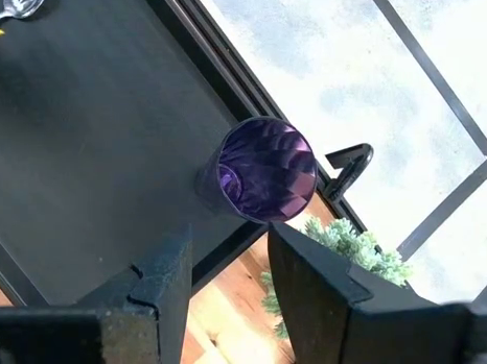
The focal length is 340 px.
**Suppose the purple cup at pixel (256,176) and the plant at pixel (354,245) trade spots. Would the purple cup at pixel (256,176) then be the one farther left in the image?**
no

**To check whether a tray fits between them, you run a ruler from the plant at pixel (354,245) toward the purple cup at pixel (256,176). Which way in the picture does it point, left or right?**
left

